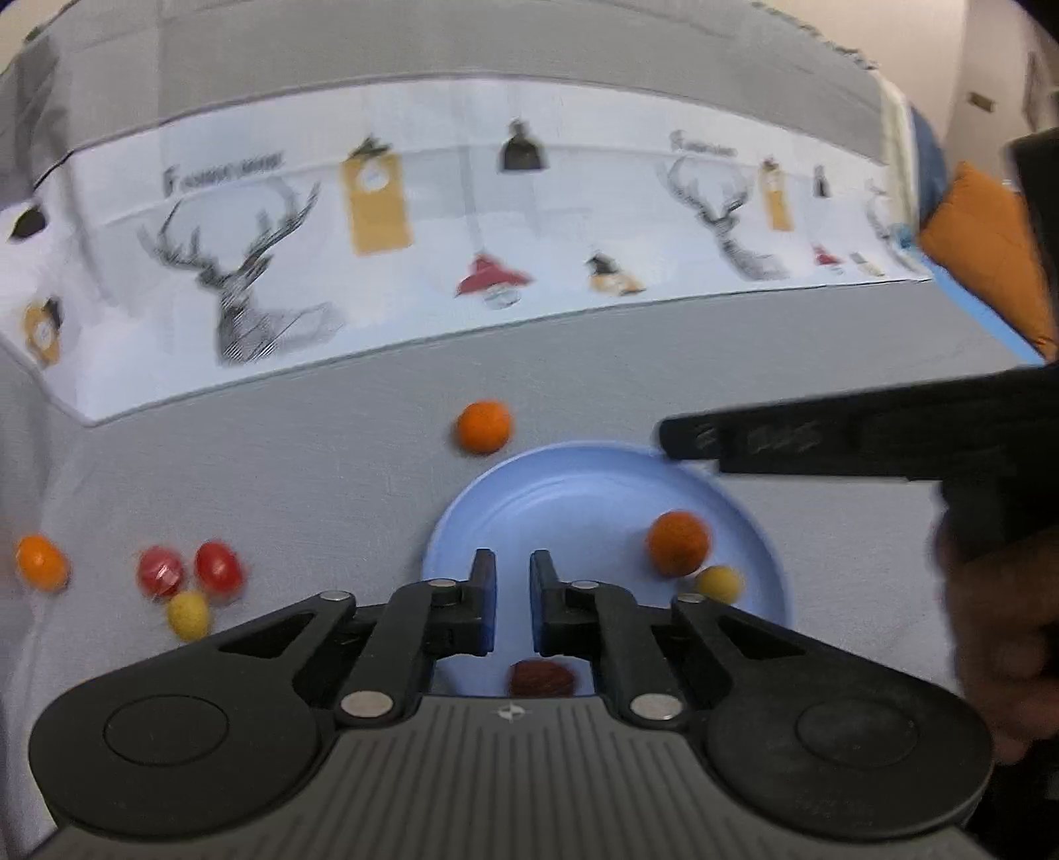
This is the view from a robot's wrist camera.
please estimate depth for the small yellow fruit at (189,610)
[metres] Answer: Its depth is about 0.205 m.
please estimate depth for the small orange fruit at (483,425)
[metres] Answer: Its depth is about 0.325 m.
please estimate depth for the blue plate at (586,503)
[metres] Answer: Its depth is about 0.300 m.
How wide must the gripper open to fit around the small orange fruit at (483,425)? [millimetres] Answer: Looks like 38 mm.
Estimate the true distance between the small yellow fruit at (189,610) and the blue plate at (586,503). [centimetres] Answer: Somewhere around 23.9 cm.
